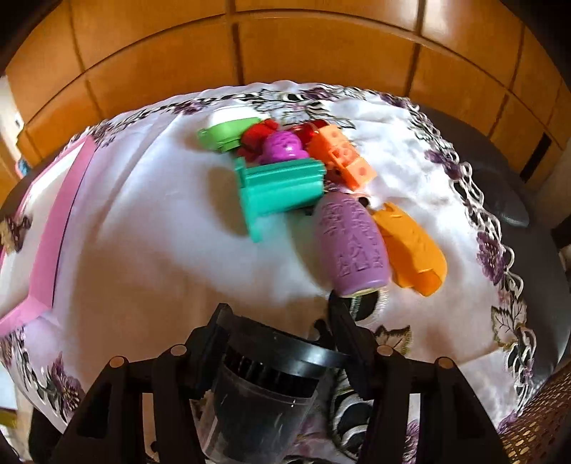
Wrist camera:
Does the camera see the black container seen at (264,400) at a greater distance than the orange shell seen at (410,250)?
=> no
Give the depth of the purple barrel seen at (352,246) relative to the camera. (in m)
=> 0.119 m
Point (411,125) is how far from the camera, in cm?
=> 25.5 cm
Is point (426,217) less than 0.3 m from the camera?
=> yes
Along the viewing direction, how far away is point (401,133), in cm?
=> 23.6 cm
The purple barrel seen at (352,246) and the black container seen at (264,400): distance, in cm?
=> 9.0 cm
